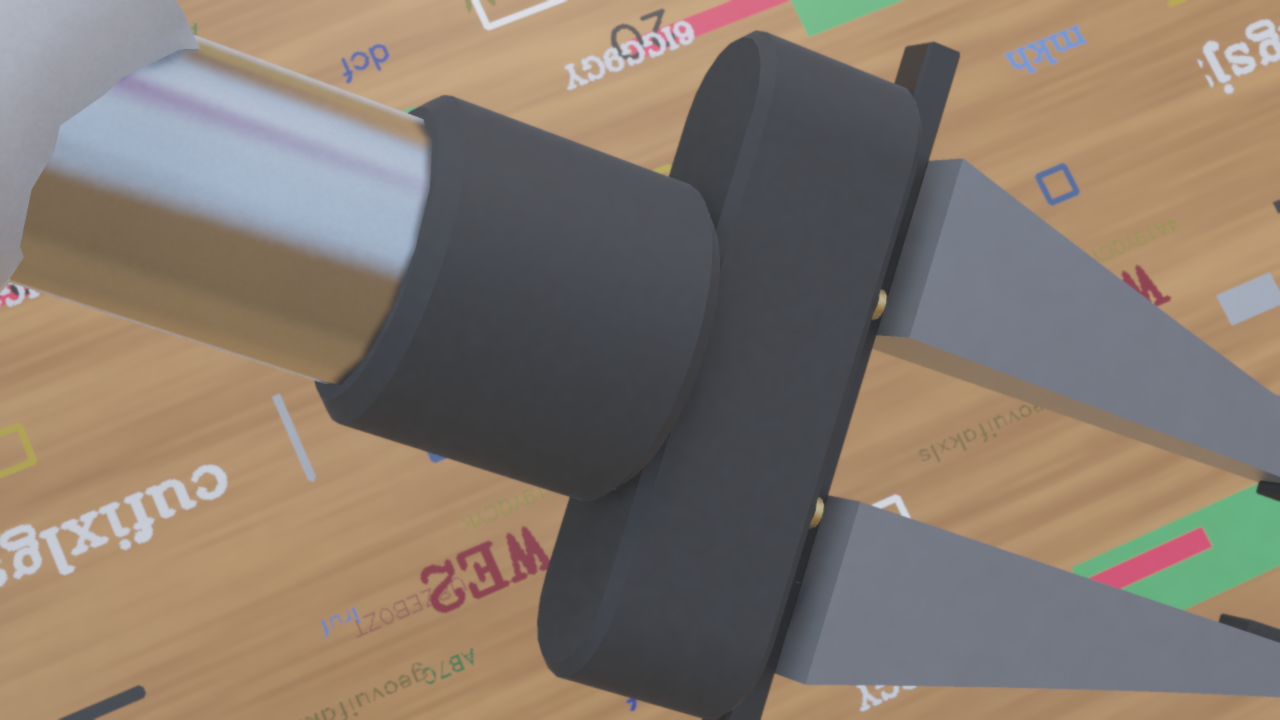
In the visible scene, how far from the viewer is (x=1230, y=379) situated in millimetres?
427

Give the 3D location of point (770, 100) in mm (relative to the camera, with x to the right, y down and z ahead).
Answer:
(20, -39, 390)

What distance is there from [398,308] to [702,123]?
70 mm

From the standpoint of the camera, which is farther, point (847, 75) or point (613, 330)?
point (847, 75)

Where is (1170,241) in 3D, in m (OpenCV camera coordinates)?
(0.156, -0.035, 0.756)

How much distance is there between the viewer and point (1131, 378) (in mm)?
418

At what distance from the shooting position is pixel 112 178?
347mm

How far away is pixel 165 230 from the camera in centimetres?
35.1

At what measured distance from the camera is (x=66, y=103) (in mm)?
343

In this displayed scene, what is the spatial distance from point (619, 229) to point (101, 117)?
0.076 metres

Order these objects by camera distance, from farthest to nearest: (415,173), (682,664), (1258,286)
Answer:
(1258,286)
(682,664)
(415,173)

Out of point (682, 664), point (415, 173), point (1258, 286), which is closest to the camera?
point (415, 173)

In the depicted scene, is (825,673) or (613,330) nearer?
(613,330)

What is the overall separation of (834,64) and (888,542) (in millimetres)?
75

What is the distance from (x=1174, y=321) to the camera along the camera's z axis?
1.382 ft

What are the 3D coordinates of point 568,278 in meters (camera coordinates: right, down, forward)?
(-0.010, -0.012, 0.367)

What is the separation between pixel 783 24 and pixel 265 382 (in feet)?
0.612

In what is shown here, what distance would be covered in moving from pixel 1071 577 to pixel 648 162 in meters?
0.347

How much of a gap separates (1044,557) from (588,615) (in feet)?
1.182

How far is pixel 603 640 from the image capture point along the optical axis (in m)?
0.384

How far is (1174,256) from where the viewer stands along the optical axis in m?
0.754

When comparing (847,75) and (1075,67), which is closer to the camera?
(847,75)

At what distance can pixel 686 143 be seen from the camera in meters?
0.411
